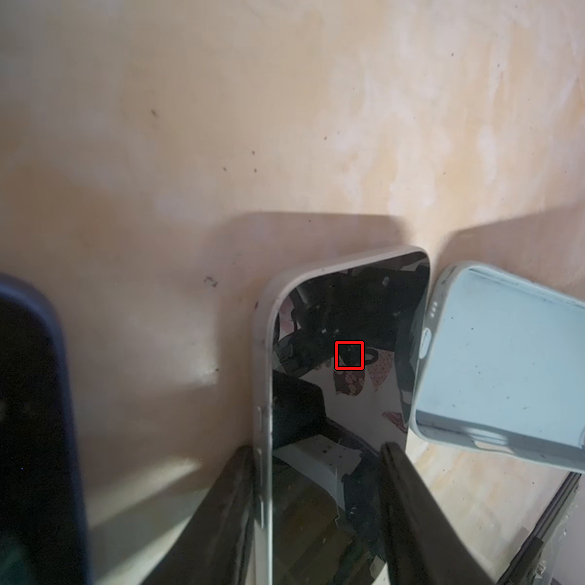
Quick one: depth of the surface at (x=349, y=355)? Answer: approx. 100 mm
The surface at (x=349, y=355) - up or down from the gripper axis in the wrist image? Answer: up
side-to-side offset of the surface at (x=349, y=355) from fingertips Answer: right: 11 mm
